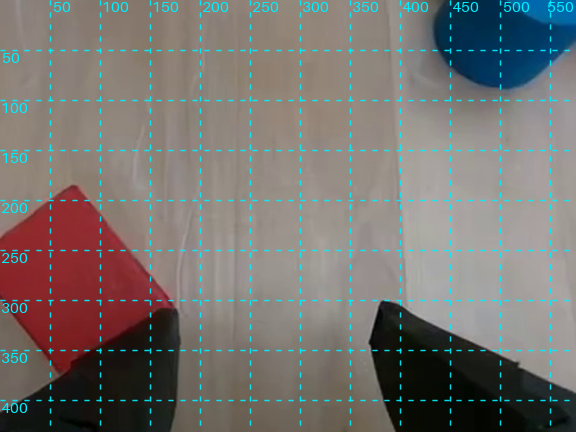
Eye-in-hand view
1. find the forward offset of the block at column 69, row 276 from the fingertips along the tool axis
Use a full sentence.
The block at column 69, row 276 lies ahead of the gripper tips, along the gripper axis, by 0.3 inches.
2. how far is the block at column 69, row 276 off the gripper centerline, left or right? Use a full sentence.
Lining my fingers up with the block at column 69, row 276 takes a sideways move of 1.9 inches to the left.
